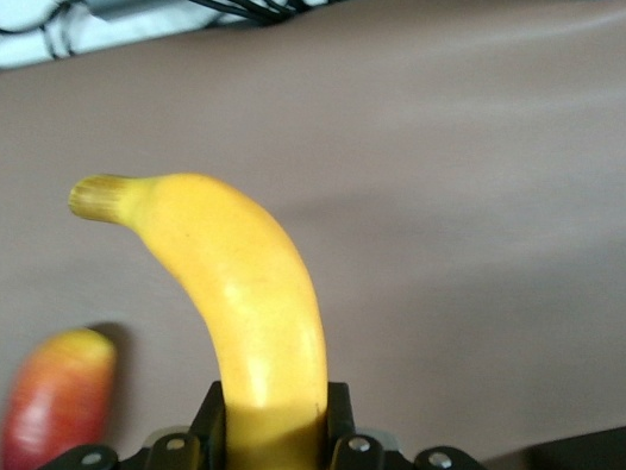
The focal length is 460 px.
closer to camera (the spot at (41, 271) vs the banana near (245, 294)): the banana near (245, 294)
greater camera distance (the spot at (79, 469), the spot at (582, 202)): the spot at (582, 202)
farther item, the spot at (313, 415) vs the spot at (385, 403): the spot at (385, 403)
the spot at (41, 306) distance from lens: 0.35 m
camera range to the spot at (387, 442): 0.36 m
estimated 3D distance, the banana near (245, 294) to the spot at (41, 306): 0.30 m
